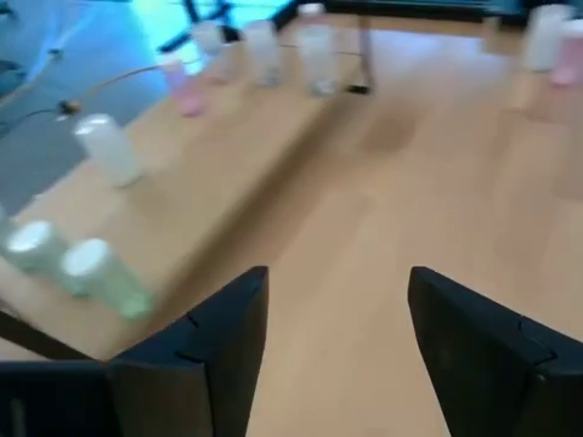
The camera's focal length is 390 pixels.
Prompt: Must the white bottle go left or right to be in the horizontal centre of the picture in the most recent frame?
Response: Right.

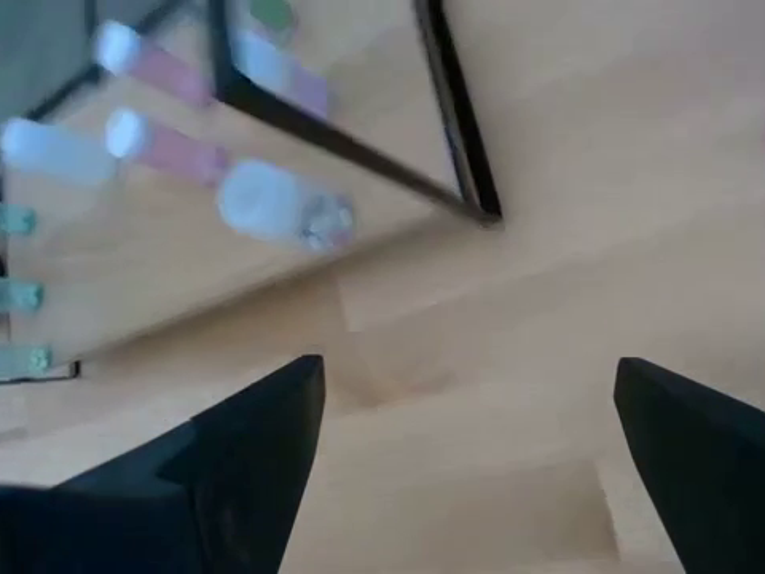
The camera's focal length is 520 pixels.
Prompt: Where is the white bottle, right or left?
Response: Left.

